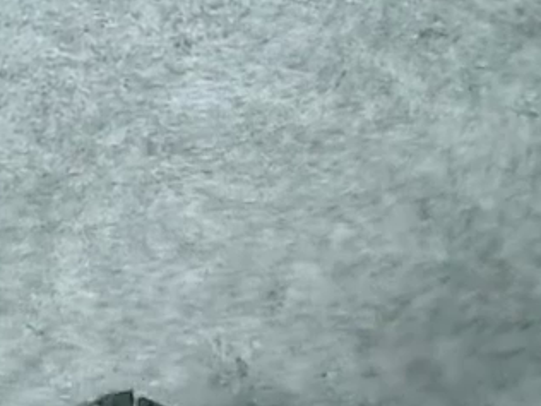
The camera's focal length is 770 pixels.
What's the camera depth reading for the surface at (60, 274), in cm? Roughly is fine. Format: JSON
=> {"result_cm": 19}
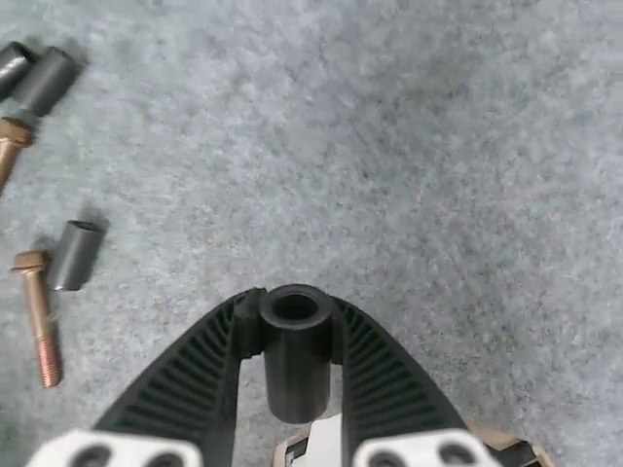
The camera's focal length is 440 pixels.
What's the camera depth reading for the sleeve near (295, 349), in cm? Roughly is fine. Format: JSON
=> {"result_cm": 12}
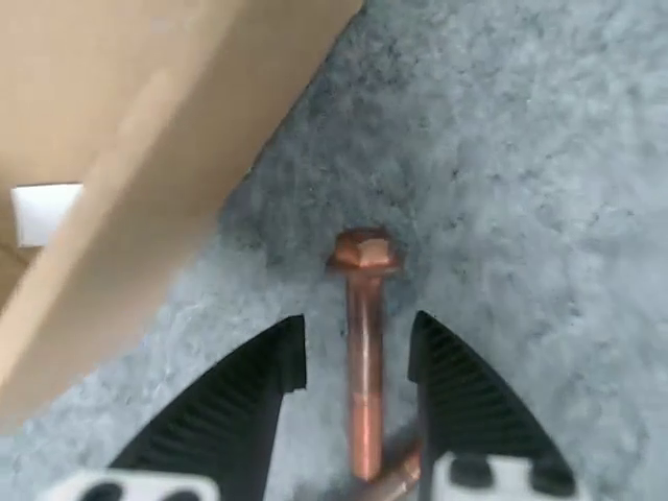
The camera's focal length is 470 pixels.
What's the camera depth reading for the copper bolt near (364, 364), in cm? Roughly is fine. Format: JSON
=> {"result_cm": 13}
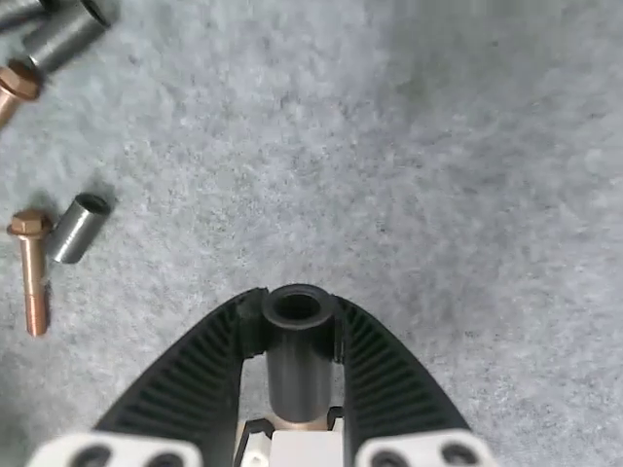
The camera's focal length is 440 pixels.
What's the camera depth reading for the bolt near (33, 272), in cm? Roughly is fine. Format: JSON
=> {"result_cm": 23}
